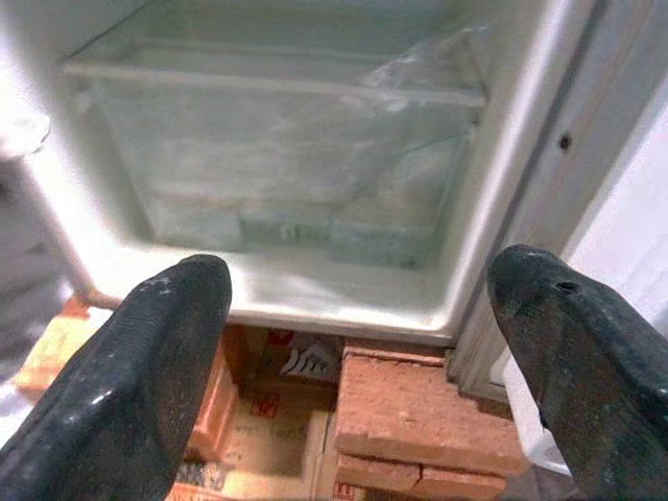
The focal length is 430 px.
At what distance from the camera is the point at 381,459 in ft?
1.498

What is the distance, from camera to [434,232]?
1.511ft

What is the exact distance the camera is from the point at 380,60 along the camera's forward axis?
0.416m

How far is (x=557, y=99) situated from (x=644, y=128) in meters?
0.055

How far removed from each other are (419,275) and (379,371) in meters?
0.118

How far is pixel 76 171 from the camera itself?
0.403 m

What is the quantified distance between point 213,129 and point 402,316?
26.7cm

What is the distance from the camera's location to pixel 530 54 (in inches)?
11.09

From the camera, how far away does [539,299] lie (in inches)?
3.17

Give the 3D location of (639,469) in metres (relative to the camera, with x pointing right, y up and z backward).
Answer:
(0.042, -0.030, -0.058)

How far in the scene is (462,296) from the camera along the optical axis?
40.9 cm

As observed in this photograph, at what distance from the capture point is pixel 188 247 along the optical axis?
20.30 inches

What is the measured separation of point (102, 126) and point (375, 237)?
0.965 feet

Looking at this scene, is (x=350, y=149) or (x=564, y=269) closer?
(x=564, y=269)

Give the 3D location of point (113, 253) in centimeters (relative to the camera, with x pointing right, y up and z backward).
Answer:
(-24.8, -0.4, -47.1)

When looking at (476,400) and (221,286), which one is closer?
(221,286)

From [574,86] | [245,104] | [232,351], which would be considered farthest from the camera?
[232,351]
